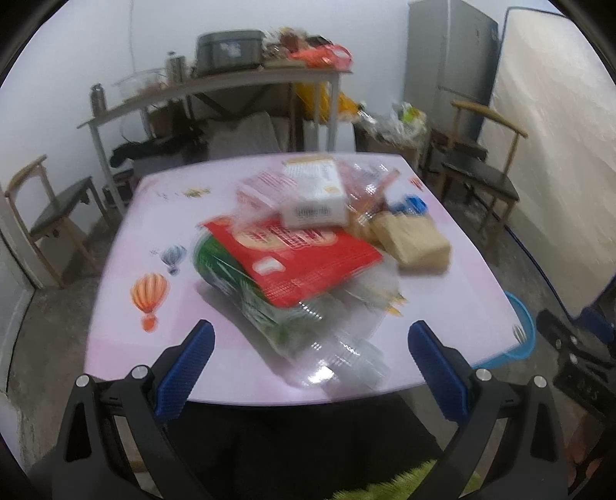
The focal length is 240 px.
Who's closer to the camera, the brown paper bag near [411, 239] or the red snack bag near [304, 258]?
red snack bag
Who's closer to the camera, the green label near [269, 312] or the cluttered metal shelf table near [217, 81]?
green label
Who's closer to the camera, the surface at [269, 92] or the pink table near [127, 331]?
pink table near [127, 331]
Who's closer to the camera, the surface at [338, 146] or the white carton near [315, 192]?
white carton near [315, 192]
Who's closer to the camera, the surface at [492, 218] or the surface at [323, 191]?
surface at [323, 191]
Who's closer to the camera, the surface at [247, 92] or the surface at [186, 85]?
surface at [186, 85]
